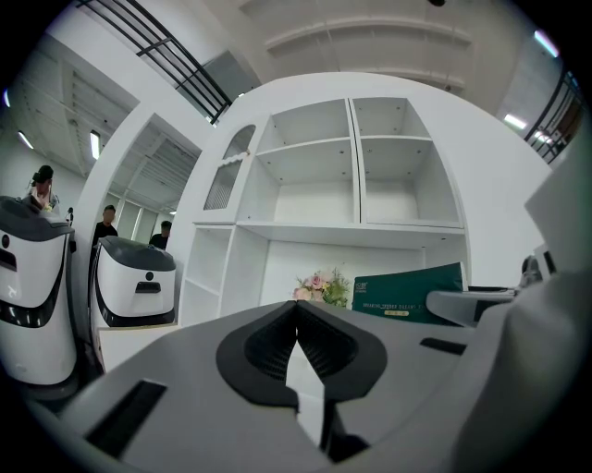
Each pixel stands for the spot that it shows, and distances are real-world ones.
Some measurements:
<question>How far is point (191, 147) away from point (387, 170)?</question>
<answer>About 82.9 in</answer>
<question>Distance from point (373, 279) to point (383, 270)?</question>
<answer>About 14.8 in</answer>
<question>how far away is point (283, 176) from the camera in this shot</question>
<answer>About 26.6 in</answer>
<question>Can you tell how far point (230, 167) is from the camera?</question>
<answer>About 22.6 in</answer>
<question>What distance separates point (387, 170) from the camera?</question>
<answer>About 19.3 in</answer>
